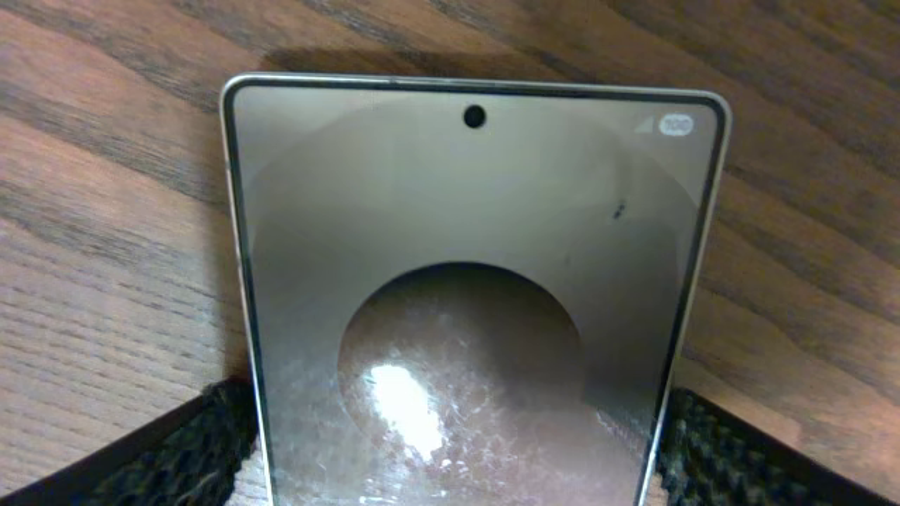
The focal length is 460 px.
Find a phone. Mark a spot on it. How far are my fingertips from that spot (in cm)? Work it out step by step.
Where the fingertips would meet: at (448, 415), depth ≈ 9.5 cm
Phone: at (470, 212), depth ≈ 8.0 cm
Ahead = object depth - fingertip depth = 8.0 - 9.5 = -1.5 cm
Right of the fingertips ≈ 0.4 cm
Down from the fingertips ≈ -4.1 cm
Distance = √(ahead² + right² + down²) = √((-1.5)² + 0.4² + (-4.1)²) = 4.4 cm
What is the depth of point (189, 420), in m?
0.081
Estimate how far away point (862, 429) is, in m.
0.100
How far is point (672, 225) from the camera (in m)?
0.082
